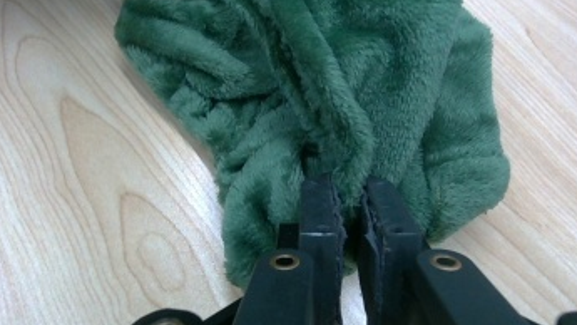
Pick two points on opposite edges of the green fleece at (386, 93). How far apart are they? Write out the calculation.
Actual size: about 10.3 cm
Endpoints: (198, 137), (489, 69)
Apparent size = sqrt((489 - 198)^2 + (137 - 69)^2) = 299 px
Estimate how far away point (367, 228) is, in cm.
8.5
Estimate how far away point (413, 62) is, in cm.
9.8
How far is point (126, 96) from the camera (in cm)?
16.2
